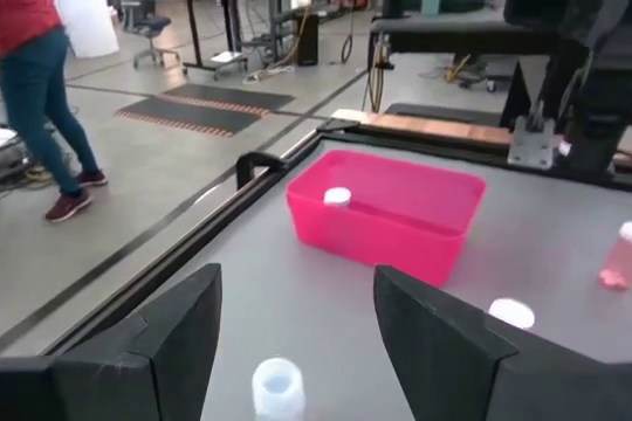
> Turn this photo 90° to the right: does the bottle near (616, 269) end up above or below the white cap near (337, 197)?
below
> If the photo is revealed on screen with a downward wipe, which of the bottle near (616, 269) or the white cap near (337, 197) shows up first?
the white cap
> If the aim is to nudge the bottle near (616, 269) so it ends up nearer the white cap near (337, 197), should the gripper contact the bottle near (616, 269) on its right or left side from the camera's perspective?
right
